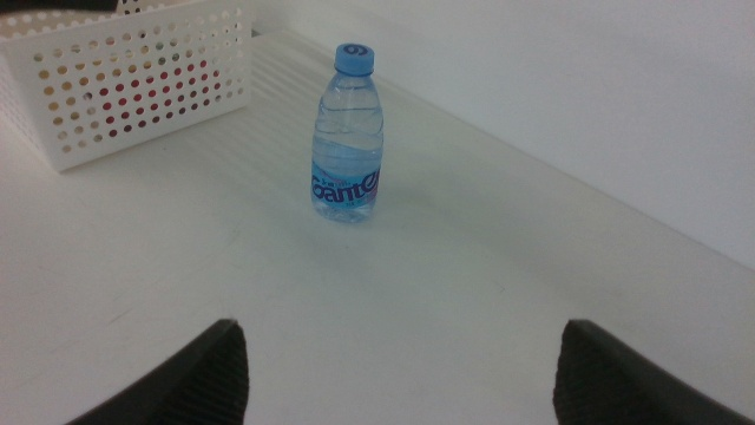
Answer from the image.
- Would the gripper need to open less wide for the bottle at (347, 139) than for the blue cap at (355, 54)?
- No.
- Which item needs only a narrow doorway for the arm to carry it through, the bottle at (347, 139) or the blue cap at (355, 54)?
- The blue cap.
